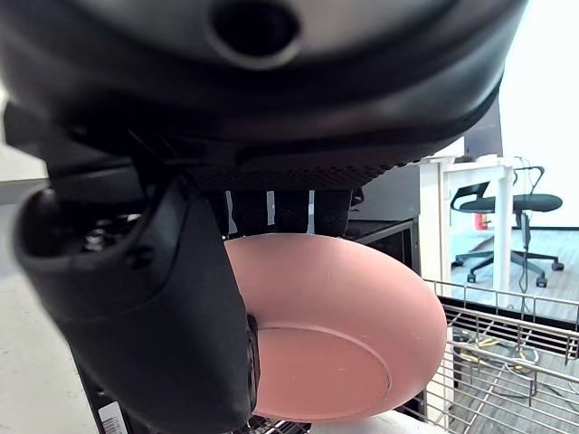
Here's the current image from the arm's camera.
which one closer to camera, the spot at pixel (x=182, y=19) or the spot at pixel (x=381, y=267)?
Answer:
The spot at pixel (x=182, y=19)
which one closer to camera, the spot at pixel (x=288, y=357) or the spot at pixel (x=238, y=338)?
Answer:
The spot at pixel (x=238, y=338)
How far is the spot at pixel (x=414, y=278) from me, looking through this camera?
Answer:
12.9cm
